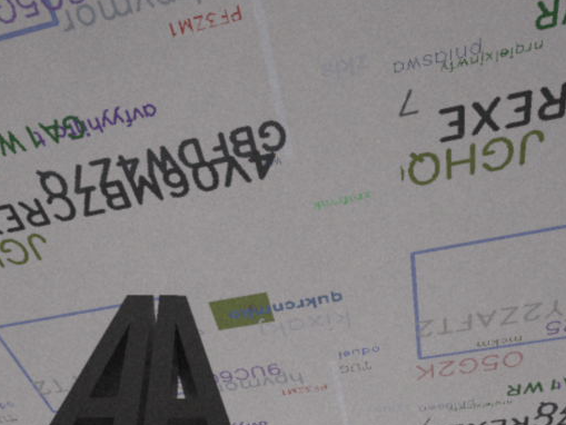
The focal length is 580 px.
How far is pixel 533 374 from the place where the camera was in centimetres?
16.6

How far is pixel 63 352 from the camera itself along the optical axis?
149 millimetres

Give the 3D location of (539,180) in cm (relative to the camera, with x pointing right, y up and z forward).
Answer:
(5.2, 0.6, 12.7)

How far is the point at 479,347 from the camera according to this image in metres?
0.158

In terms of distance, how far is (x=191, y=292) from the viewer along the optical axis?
139 millimetres

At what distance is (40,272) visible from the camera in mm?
132

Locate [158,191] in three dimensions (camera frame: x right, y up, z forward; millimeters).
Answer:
(-27, 4, 121)

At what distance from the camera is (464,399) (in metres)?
0.172

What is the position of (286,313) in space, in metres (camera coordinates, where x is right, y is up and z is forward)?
(0.001, -0.025, 0.146)

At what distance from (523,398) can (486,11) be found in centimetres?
11.5

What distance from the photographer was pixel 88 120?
110 mm

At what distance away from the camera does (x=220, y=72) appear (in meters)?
0.107

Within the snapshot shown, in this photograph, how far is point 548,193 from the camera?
0.425 ft
